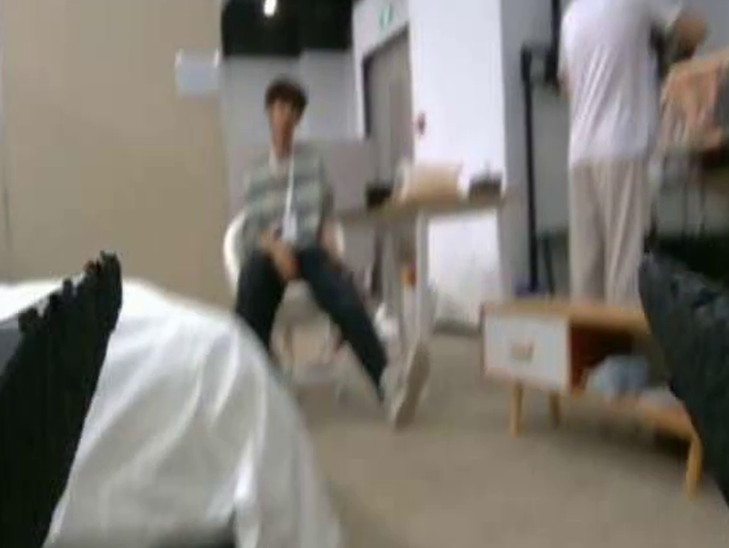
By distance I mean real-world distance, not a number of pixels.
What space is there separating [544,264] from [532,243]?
0.138m

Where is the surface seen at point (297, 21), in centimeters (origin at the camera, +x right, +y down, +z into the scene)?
(-70.9, -198.5, 665.7)

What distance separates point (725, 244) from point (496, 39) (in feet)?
8.179

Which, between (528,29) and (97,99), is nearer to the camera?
(97,99)

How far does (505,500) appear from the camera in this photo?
1879mm

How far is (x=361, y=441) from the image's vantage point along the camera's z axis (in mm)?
2549

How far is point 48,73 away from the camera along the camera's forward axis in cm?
327.5

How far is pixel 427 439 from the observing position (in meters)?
2.518

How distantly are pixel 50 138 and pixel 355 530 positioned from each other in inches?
97.72

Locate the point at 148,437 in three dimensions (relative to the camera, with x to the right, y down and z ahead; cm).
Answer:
(-25.5, 14.4, 73.3)

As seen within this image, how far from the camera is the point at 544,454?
2248mm

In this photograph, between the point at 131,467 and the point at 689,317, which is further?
the point at 131,467

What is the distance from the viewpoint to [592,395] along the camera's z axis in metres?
2.175

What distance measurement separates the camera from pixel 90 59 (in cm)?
333.9

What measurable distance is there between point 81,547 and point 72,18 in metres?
3.162

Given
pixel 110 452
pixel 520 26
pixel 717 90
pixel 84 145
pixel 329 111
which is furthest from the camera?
pixel 329 111

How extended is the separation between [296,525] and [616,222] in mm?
2360

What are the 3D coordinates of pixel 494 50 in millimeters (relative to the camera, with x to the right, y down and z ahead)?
(872, -1136, 4362)

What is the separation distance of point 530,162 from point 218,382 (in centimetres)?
387.0

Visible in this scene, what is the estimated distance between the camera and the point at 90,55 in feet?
10.958

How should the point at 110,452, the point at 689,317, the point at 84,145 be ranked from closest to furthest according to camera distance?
the point at 689,317 < the point at 110,452 < the point at 84,145

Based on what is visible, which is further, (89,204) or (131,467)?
(89,204)

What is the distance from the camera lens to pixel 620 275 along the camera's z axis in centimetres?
281.6
